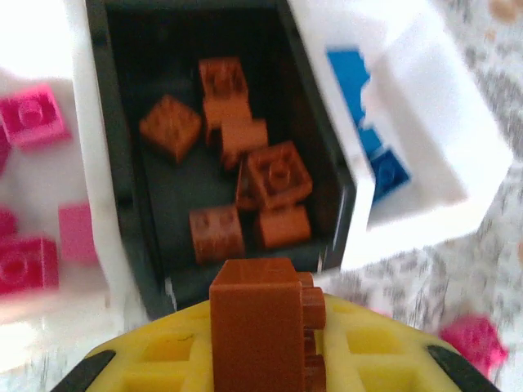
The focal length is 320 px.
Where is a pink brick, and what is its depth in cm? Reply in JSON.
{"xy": [77, 240], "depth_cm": 17.5}
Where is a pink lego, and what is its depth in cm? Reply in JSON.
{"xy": [29, 113], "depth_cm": 20.0}
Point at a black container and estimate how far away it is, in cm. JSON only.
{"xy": [149, 44], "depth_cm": 20.4}
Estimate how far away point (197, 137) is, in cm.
23.7
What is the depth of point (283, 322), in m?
0.07
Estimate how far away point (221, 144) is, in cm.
22.1
